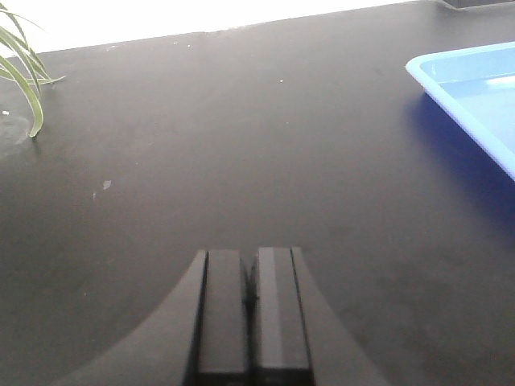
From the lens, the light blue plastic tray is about 445 millimetres away.
